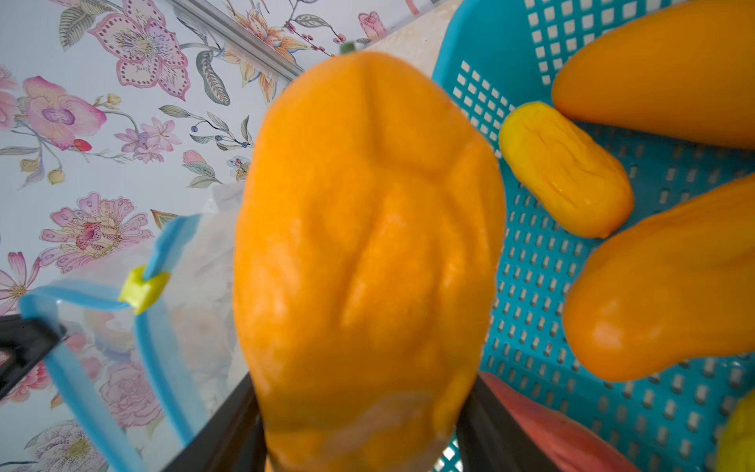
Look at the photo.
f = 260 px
Distance and direction, both horizontal and vertical, from the gripper's aim to the orange mango @ (368, 244)?
left by 0.0 in, up by 2.3 in

